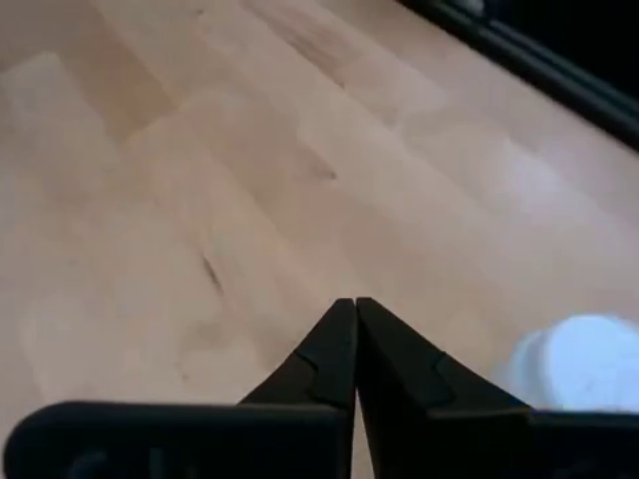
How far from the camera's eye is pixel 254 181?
25.3 centimetres

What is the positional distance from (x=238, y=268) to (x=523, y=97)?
0.208 m

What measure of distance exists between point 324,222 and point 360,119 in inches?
3.18

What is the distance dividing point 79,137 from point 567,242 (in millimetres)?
299

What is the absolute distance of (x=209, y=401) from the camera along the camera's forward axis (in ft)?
0.622

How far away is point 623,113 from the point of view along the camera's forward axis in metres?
0.259

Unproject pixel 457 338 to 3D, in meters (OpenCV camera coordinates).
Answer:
(0.063, 0.045, 0.200)

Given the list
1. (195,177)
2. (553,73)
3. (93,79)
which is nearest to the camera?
(195,177)

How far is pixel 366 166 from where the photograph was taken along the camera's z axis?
25.4cm

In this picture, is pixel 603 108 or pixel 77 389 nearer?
pixel 77 389

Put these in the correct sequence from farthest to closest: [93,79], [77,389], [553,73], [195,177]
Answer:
[93,79] → [553,73] → [195,177] → [77,389]

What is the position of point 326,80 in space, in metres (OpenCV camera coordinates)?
(0.005, -0.108, 0.295)

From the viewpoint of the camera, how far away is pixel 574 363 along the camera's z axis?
127mm

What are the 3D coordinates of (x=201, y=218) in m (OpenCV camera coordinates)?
(-0.067, -0.012, 0.241)

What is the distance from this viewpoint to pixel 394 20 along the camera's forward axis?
326 mm

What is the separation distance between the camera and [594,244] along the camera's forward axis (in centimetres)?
22.2

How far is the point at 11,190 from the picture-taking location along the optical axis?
10.16 inches

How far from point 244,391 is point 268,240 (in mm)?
79

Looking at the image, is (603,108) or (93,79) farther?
(93,79)

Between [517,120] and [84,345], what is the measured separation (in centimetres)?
27.4

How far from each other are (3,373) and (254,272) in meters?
0.131

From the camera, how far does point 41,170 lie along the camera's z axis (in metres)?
0.265

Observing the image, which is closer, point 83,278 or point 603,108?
point 83,278
